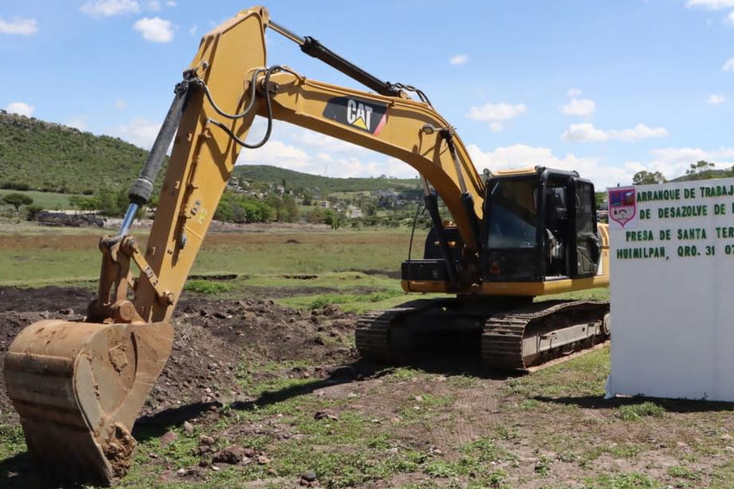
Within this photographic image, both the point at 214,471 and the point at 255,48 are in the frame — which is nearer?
the point at 214,471

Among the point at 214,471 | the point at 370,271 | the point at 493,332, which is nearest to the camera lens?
the point at 214,471

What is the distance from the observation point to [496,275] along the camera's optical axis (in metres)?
12.3

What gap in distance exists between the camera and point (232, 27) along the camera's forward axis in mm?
9031

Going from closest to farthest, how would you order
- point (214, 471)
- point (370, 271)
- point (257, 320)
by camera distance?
point (214, 471)
point (257, 320)
point (370, 271)

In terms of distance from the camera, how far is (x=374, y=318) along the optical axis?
12.8m

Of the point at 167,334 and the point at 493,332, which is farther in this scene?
the point at 493,332

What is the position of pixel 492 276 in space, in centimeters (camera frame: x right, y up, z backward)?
(194, -49, -1230)

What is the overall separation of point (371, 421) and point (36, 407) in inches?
141

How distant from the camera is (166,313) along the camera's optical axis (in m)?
8.08

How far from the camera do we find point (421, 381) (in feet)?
37.2

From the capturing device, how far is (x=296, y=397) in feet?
34.3

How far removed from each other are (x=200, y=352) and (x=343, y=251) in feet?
105

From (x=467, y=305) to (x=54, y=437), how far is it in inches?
309

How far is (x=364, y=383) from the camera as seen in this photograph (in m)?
11.3

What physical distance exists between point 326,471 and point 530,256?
234 inches

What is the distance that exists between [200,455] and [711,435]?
5.14m

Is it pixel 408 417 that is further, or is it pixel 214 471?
pixel 408 417

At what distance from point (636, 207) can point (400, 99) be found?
359 cm

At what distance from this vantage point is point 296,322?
16.3m

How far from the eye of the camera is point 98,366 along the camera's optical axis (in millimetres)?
6948

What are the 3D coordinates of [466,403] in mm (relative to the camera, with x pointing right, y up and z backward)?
(1232, -1970, -9856)

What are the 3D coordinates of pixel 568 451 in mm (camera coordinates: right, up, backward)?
(1916, -1964, -7530)
